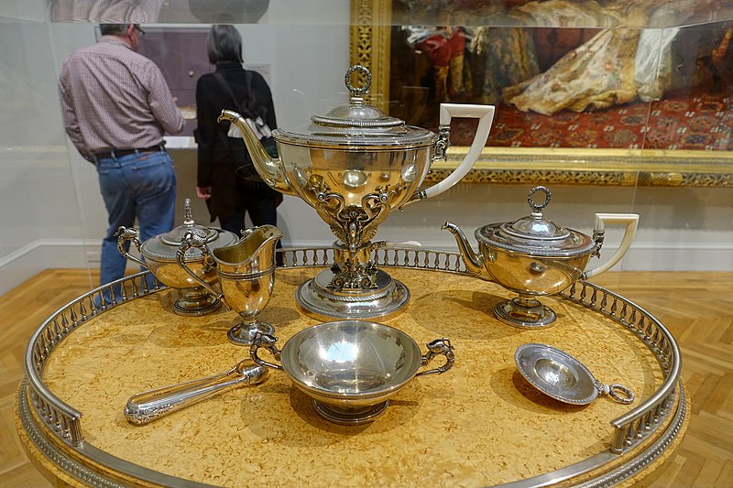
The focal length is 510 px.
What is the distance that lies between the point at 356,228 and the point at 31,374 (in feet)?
1.41

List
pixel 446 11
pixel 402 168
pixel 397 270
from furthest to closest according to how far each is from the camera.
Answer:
pixel 446 11 → pixel 397 270 → pixel 402 168

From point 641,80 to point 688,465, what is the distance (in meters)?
1.17

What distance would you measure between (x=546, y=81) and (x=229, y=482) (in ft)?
5.14

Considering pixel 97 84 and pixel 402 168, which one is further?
pixel 97 84

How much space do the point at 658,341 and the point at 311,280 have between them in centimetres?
52

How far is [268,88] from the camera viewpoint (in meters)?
1.55

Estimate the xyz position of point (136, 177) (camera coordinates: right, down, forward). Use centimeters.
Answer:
(-66, -19, 147)

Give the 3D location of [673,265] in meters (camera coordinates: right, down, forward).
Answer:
(1.10, 0.08, 1.84)

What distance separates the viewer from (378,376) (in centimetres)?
56

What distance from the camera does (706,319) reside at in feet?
5.49

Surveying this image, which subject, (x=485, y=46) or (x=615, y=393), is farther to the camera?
(x=485, y=46)

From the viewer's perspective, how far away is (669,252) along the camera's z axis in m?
1.83

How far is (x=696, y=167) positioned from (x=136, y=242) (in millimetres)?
1696

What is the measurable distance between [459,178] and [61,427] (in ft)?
2.07

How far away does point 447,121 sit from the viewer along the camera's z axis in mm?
817

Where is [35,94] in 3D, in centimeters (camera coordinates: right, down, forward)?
(-106, -48, 165)

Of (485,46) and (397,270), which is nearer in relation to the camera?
(397,270)

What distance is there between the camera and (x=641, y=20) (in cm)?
159

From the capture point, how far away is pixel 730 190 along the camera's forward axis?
166 centimetres

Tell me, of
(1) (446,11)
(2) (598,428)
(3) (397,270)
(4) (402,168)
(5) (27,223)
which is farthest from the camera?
(5) (27,223)

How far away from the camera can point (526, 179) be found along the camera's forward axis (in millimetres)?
1698

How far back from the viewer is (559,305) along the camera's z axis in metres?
0.84
